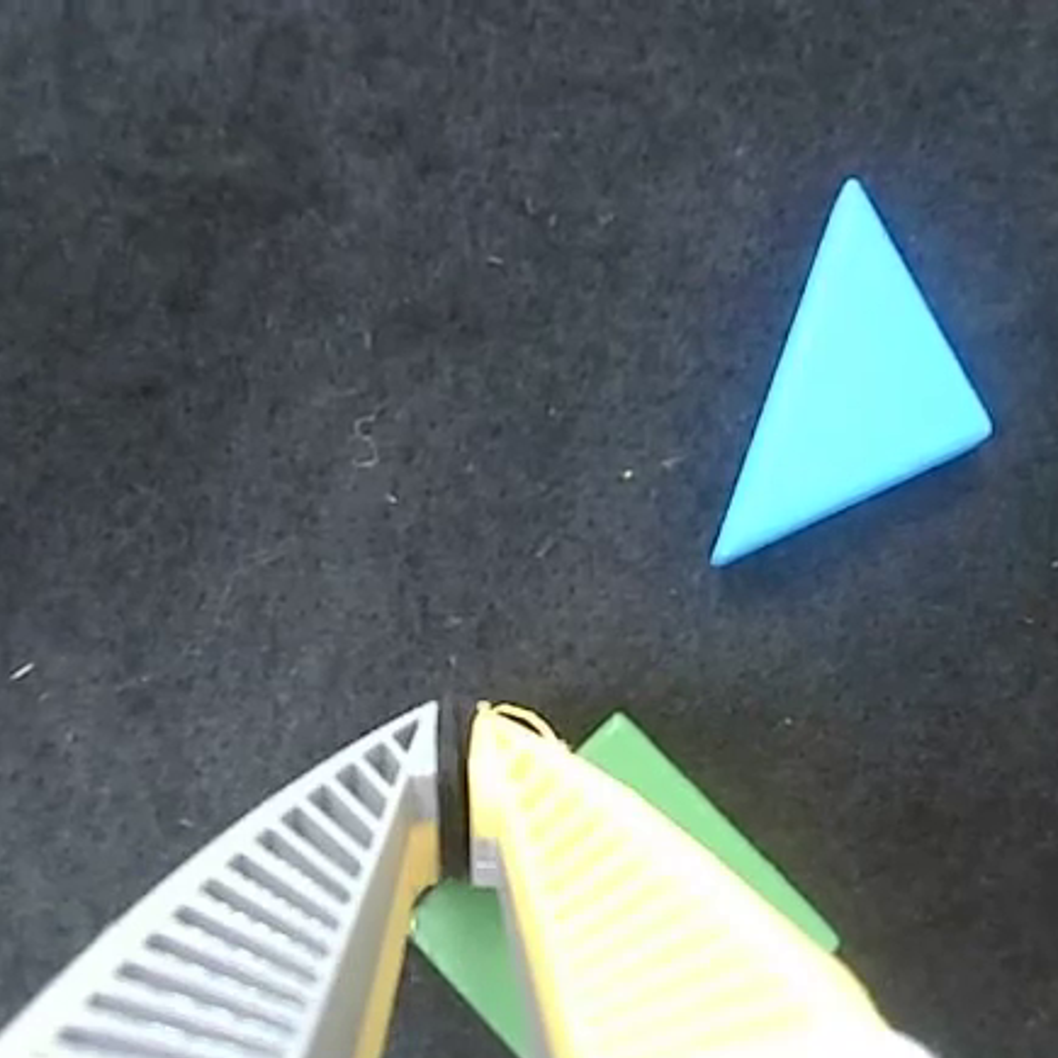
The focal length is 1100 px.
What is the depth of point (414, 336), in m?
0.137
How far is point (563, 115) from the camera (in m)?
0.137
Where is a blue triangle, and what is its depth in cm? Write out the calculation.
Position in the image: (871, 402)
Endpoints: (775, 369), (982, 442)
Apparent size = √((982 - 775)² + (442 - 369)²) = 219 px
Real size ≈ 2.4 cm
Depth = focal length × real size / apparent size = 1100 × 2.4 / 219 = 12.1 cm
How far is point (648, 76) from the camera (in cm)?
13.7
